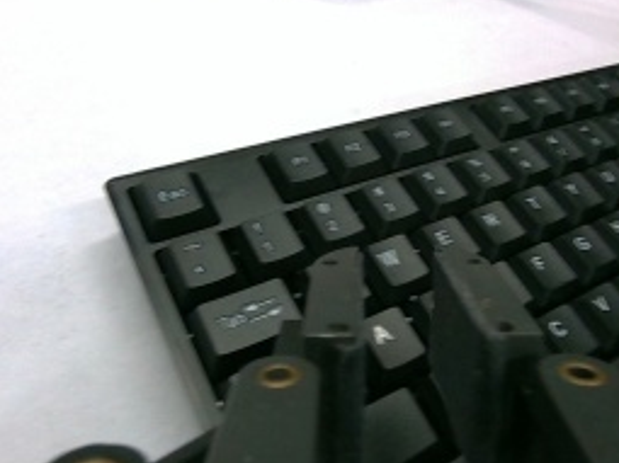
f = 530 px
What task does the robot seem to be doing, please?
Possibly pressing keys on a keyboard
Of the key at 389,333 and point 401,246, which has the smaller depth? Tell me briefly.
Looks like the key at 389,333.
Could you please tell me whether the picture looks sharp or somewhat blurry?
Somewhat blurry
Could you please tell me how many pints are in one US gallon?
There are eight pints in one US gallon.
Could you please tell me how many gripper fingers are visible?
There are two gripper fingers visible.
